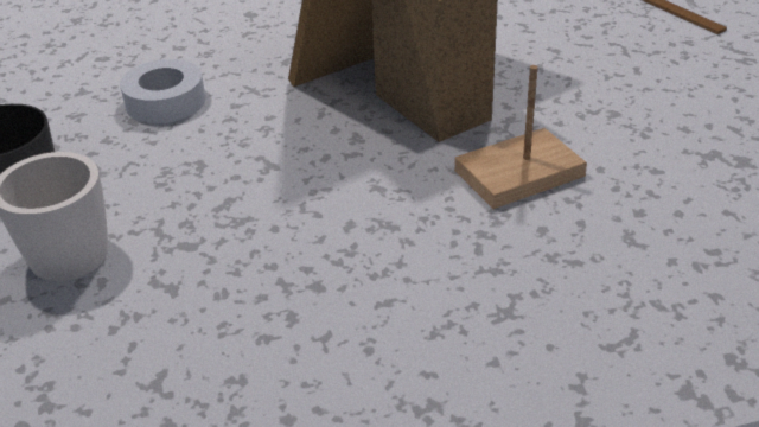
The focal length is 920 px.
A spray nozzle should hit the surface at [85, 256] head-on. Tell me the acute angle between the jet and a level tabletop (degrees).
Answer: 9
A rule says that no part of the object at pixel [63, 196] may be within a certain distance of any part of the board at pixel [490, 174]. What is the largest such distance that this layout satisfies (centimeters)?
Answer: 21.2
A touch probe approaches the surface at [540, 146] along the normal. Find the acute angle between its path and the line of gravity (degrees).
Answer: 0
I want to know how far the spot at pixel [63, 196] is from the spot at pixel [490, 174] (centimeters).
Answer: 25.2
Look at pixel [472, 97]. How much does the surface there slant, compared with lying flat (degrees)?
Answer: 90
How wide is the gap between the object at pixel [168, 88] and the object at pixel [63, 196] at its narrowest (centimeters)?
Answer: 11.4
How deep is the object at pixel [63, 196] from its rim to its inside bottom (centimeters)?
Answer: 4.8
